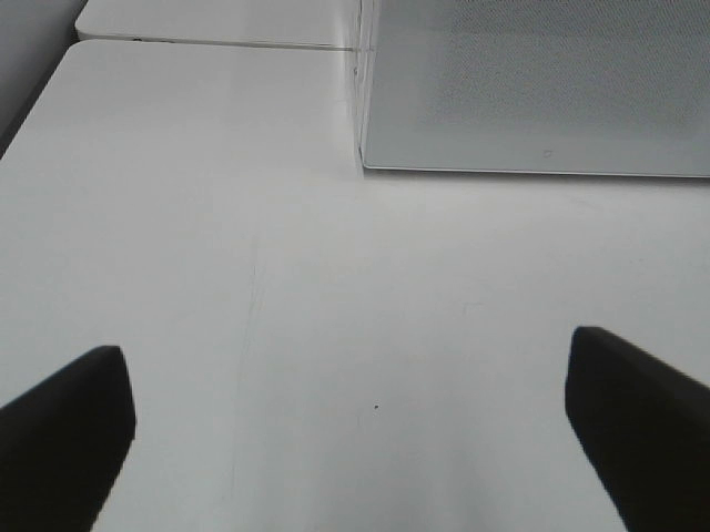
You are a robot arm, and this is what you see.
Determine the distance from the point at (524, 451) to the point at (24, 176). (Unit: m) 0.462
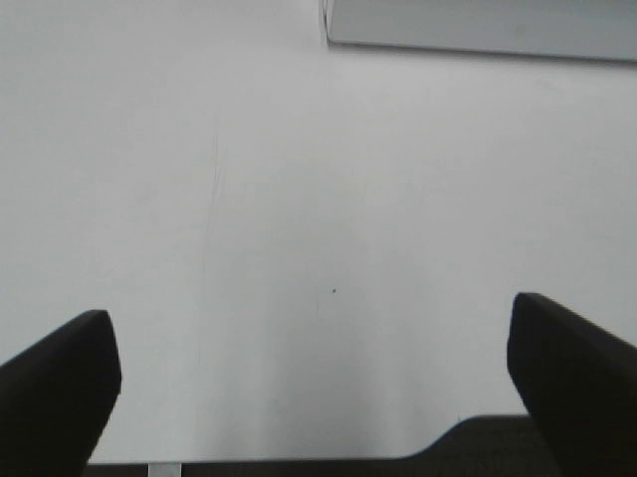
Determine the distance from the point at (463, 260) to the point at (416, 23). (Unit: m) 0.193
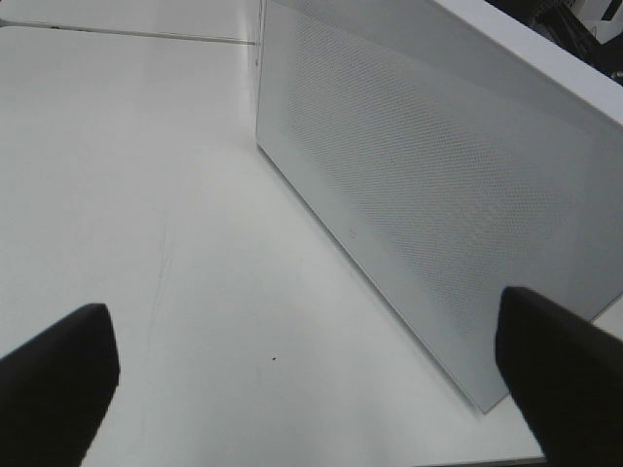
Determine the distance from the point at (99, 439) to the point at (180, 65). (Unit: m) 0.421
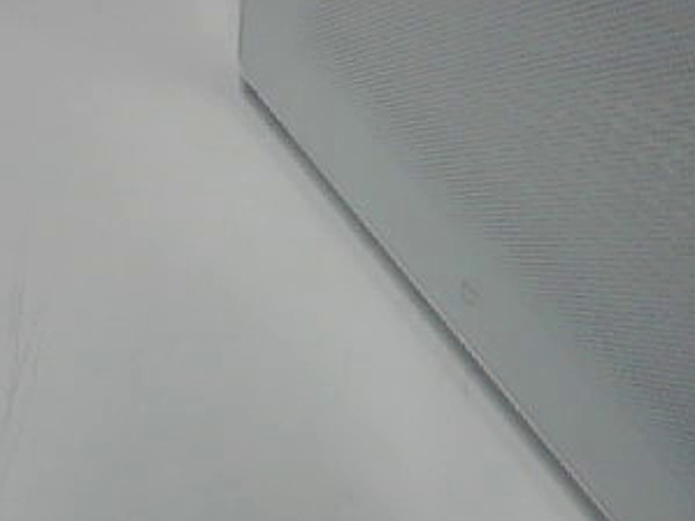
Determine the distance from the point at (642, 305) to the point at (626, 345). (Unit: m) 0.017
